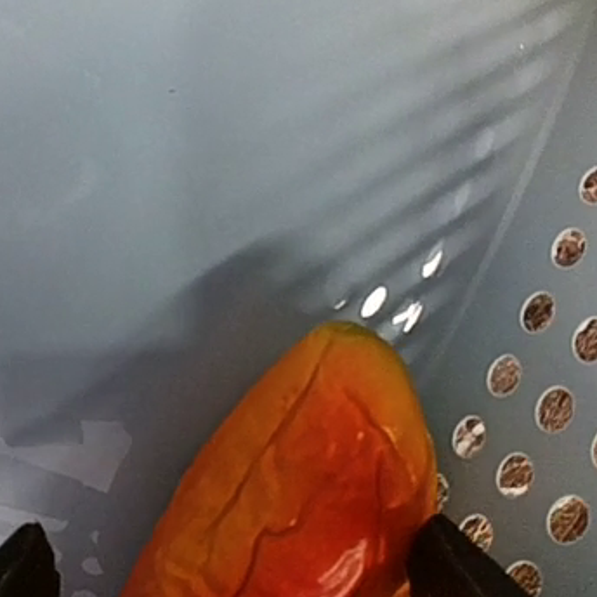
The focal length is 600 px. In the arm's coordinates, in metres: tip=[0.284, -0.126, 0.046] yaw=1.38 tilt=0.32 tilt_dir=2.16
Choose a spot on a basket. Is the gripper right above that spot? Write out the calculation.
Basket: pixel (68, 113)
Where the gripper would land: (235, 554)
Gap right in the image: about -0.022 m
Gap up in the image: about 0.074 m
Image right, in the arm's axes = (cos(yaw), sin(yaw)) = (cos(1.38), sin(1.38)) = (0.190, 0.982)
Image up, in the arm's axes = (-sin(yaw), cos(yaw)) = (-0.982, 0.190)
Move = gap right * image right + gap up * image up = -0.022 * (0.190, 0.982) + 0.074 * (-0.982, 0.190) = (-0.077, -0.008) m
New position = tip + move = (0.284, -0.126) + (-0.077, -0.008) = (0.207, -0.134) m
Distance to move = sqrt((-0.077)^2 + (-0.008)^2) = 0.077 m
Lined up (within 0.02 m)? 0.077 >= 0.02, so no
